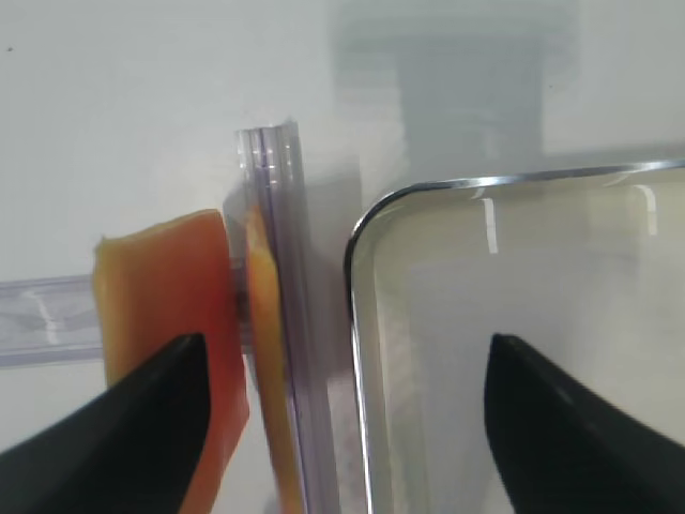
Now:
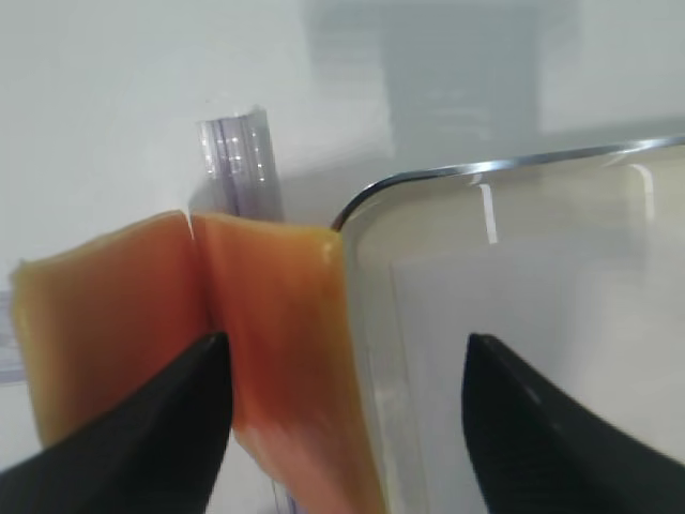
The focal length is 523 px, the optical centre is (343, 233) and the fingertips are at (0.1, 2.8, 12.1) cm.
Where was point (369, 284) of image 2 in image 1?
[385, 285]
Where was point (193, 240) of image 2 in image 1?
[227, 237]
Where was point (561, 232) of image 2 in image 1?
[563, 245]
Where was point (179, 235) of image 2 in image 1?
[217, 231]
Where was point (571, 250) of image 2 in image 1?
[572, 261]
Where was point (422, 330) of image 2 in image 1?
[432, 332]
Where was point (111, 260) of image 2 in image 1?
[167, 246]
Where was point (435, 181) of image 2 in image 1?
[447, 192]
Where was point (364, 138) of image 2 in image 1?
[384, 151]
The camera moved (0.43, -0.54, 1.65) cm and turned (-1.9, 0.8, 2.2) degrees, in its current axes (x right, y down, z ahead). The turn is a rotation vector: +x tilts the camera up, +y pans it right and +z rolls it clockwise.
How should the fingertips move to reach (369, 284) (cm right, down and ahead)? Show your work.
Same point in image 1: (385, 285)
Lens distortion: small
Corrected for the turn = (385, 285) rotated by (1.9, -0.8, -2.2) degrees = (379, 266)
Shift in y = 266 − 284 = -18 px
Pixels from centre = 266 − 233 = 33 px
Depth = (focal length × move down − pixels from centre × move ahead) / shift = (523 × (-0.54) − 33 × 1.65) / (-18) = (-282.42 − 54.45) / (-18) = -336.87 / (-18) = 18.7 cm
Right of the camera = (x − centre x) × depth / focal length = (369 − 343) × 18.7 / 523 = 0.9 cm
Down from the camera = (y − centre y) × depth / focal length = (284 − 233) × 18.7 / 523 = 1.8 cm
From the fingertips = (right, down, depth) − fingertips = (0.9, 1.8, 18.7) − (0.1, 2.8, 12.1) = (0.8, -1.0, 6.6) cm
Between the fingers? no
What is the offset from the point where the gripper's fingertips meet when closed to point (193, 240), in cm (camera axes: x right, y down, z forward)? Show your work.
Same point in image 1: (227, 237)
Lens distortion: small
Corrected for the turn = (227, 237) rotated by (1.9, -0.8, -2.2) degrees = (219, 224)
Shift in x = 219 − 193 = 26 px
Pixels from centre = 219 − 343 = -124 px
Depth = (focal length × move right − pixels from centre × move ahead) / shift = (523 × 0.43 − (-124) × 1.65) / 26 = (224.89 − (-204.6)) / 26 = 429.49 / 26 = 16.5 cm
Right of the camera = (x − centre x) × depth / focal length = (193 − 343) × 16.5 / 523 = -4.7 cm
Down from the camera = (y − centre y) × depth / focal length = (240 − 233) × 16.5 / 523 = 0.2 cm
From the fingertips = (right, down, depth) − fingertips = (-4.7, 0.2, 16.5) − (0.1, 2.8, 12.1) = (-4.8, -2.6, 4.4) cm
Between the fingers? no
